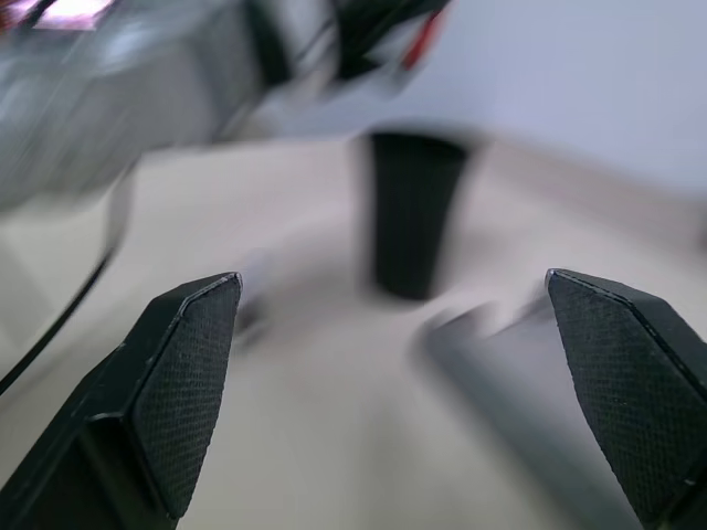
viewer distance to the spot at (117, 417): 5.5 cm
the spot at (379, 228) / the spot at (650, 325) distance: 22.9 cm
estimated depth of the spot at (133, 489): 6.0 cm
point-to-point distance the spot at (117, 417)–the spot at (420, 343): 22.5 cm
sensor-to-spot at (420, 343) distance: 26.6 cm
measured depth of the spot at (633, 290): 7.8 cm
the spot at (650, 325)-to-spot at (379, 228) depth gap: 22.5 cm
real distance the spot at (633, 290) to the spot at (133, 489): 8.8 cm
